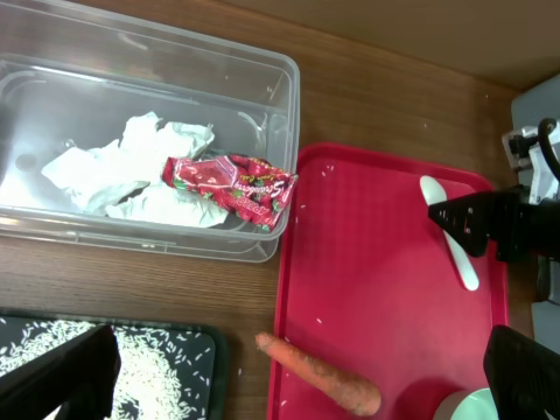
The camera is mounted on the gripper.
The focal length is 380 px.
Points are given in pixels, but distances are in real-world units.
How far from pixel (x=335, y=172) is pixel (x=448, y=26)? Approximately 0.243 meters
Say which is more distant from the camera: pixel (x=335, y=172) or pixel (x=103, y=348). Pixel (x=335, y=172)
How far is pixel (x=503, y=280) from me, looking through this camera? Approximately 0.470 meters
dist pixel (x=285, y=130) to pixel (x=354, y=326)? Approximately 0.231 meters
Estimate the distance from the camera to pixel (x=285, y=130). Approximately 0.367 meters
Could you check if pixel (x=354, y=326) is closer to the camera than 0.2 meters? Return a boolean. False
